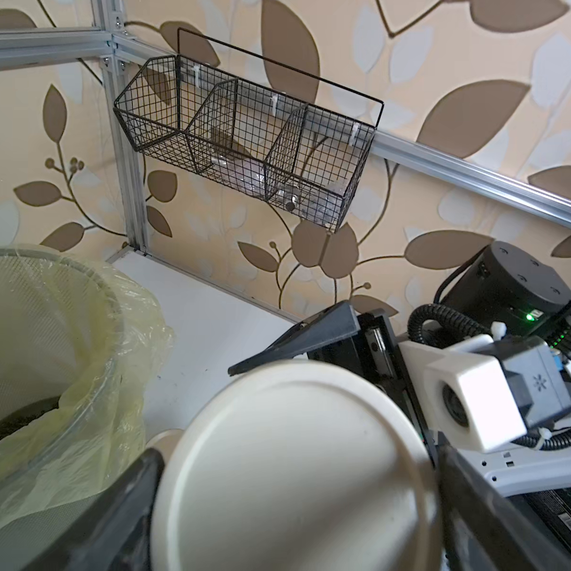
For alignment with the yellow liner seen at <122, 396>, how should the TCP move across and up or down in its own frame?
Left 16.2 cm and down 12.6 cm.
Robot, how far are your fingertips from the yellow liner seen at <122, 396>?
25.5 cm.
